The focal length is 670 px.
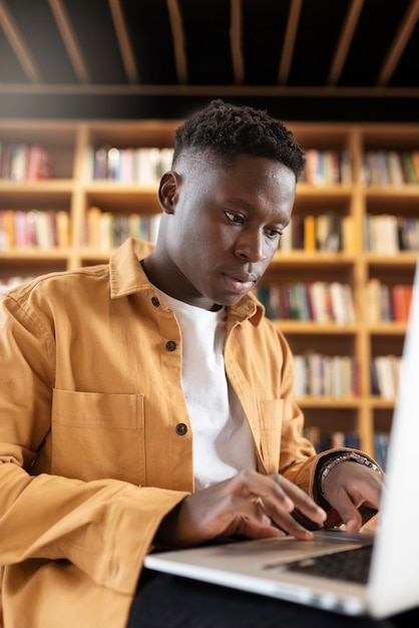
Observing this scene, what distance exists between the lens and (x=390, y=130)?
143 inches

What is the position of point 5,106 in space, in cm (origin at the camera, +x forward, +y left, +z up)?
(387, 118, 120)

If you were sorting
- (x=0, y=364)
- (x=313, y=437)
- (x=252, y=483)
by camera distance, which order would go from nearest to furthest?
1. (x=252, y=483)
2. (x=0, y=364)
3. (x=313, y=437)

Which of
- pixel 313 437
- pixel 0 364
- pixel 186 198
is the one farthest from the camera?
pixel 313 437

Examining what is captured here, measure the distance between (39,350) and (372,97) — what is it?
340 cm

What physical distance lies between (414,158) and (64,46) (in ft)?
6.41

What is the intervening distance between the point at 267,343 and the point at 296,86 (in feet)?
9.41

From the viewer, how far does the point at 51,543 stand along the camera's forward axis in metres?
0.86

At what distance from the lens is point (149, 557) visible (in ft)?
2.30

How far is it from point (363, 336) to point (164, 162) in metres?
1.37

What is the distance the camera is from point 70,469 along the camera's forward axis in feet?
3.31

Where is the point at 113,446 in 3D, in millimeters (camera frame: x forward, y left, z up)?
(1032, 148, -206)

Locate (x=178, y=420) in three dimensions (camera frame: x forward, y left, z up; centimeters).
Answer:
(105, 5, -17)

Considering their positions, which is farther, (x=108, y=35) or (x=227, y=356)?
(x=108, y=35)

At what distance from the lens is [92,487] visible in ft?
2.84

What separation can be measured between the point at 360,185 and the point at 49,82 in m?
1.87

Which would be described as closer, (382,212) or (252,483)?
(252,483)

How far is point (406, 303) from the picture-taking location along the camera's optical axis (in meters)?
3.43

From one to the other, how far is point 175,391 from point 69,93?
10.8 ft

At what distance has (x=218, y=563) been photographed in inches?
26.3

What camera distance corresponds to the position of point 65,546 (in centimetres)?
84

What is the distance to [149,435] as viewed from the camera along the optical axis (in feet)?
3.41
